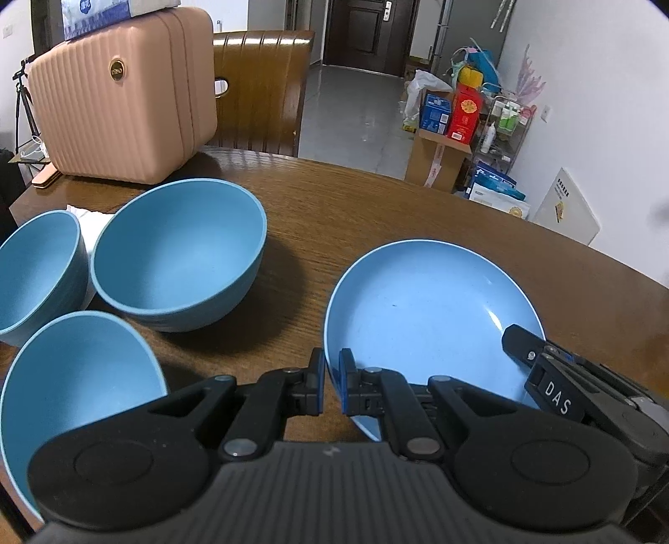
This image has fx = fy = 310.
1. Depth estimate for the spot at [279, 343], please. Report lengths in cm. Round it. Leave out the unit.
25
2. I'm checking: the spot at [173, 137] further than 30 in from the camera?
No.
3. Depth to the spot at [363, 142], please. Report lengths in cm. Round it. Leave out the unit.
213
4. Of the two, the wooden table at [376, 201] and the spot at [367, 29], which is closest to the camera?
wooden table at [376, 201]
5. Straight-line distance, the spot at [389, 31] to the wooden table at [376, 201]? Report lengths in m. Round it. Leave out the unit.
4.27
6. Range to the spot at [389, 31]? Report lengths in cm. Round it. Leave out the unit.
316
